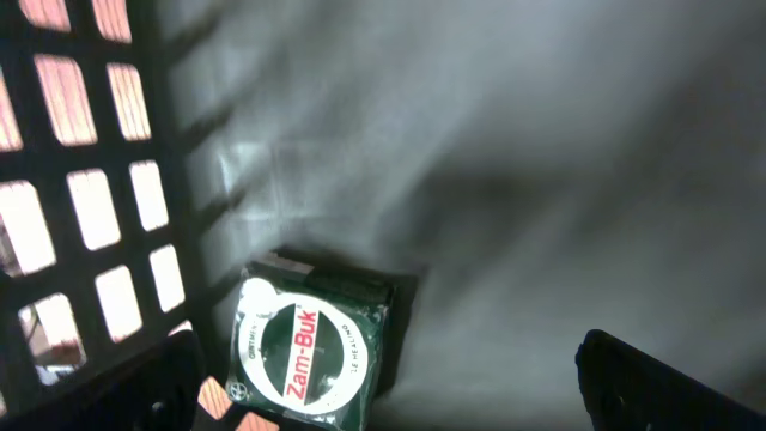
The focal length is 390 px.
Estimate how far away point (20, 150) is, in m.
0.110
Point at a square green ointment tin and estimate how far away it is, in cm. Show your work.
Pixel: (312, 316)
Opposite edges: (232, 333), (380, 359)
Apparent span = √((380 - 232)² + (359 - 333)²) = 150 px
Actual span ≈ 6.3 cm
Distance from the camera = focal length · actual span / apparent span = 390 · 6.3 / 150 = 16.4 cm
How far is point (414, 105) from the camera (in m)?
0.157
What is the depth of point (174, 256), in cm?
16.6
